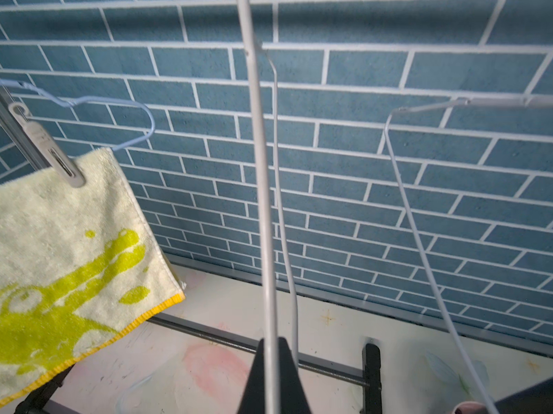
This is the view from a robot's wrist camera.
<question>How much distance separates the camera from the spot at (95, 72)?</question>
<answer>about 15.0 inches</answer>
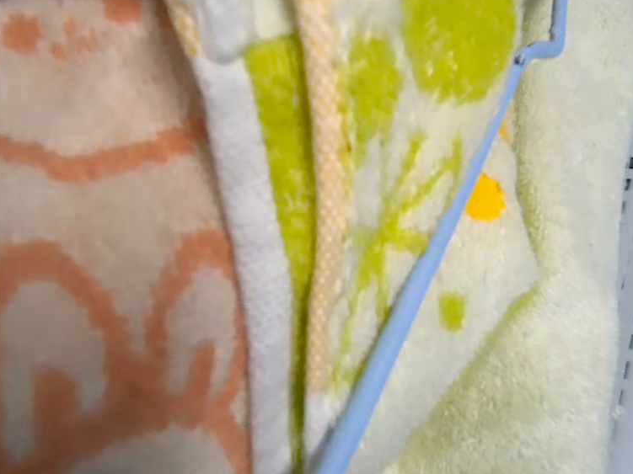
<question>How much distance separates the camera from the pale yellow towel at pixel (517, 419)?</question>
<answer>about 6.1 inches</answer>
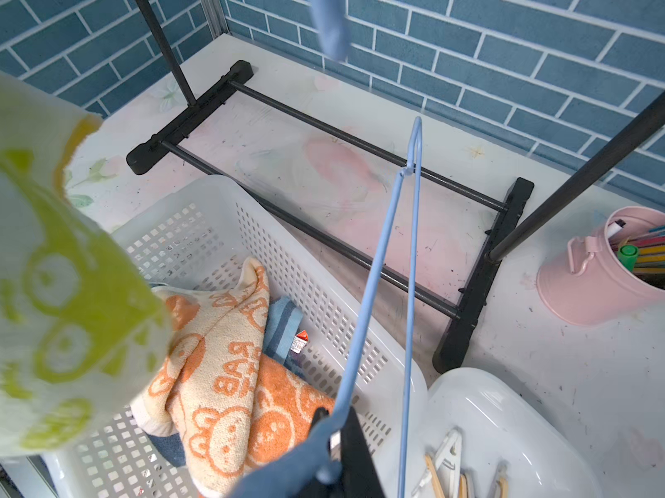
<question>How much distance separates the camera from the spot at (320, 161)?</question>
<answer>about 19.9 inches</answer>
